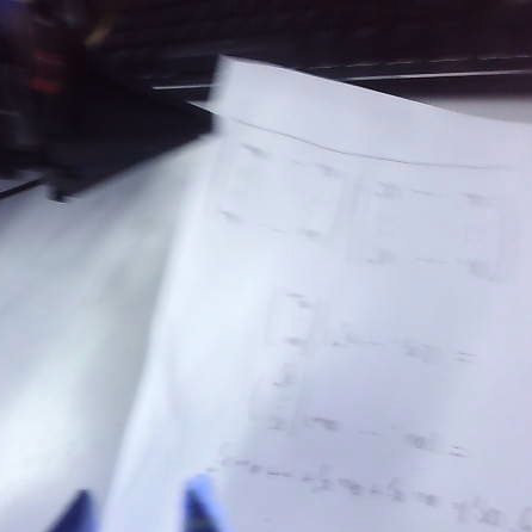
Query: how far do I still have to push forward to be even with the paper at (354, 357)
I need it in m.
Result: 0.151 meters
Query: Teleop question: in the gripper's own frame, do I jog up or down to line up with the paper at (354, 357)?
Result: down
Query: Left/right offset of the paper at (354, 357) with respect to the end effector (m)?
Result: right by 0.089 meters
